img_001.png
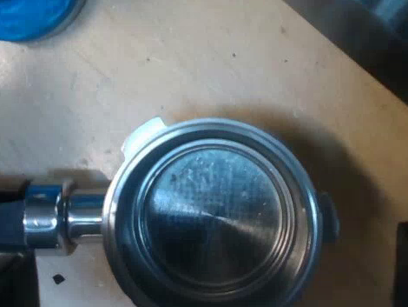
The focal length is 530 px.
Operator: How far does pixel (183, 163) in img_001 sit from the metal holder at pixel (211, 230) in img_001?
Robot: ~0.022 meters
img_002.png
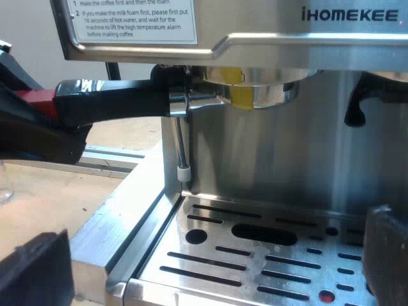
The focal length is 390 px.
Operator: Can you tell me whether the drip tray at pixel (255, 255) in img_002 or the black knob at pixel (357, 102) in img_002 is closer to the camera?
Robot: Pretty sure it's the black knob.
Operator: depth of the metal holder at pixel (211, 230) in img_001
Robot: Around 0.162 meters.
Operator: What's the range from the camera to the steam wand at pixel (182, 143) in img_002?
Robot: That's 0.358 meters.
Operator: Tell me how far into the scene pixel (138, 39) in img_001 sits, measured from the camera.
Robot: The camera is 0.185 meters from pixel (138, 39) in img_001.
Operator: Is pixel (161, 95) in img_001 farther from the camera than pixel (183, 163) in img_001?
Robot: yes
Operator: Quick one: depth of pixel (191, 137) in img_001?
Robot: Close to 0.153 meters.
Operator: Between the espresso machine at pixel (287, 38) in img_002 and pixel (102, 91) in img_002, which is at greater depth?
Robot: Probably pixel (102, 91) in img_002.
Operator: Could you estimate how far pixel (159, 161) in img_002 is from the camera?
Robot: It's 0.461 meters away.
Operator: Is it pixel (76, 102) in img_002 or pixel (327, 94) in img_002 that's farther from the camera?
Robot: Pixel (327, 94) in img_002 lies farther out.
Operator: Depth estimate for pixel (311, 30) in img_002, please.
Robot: 0.178 meters.
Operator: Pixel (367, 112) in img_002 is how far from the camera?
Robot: I'd say 0.299 meters.
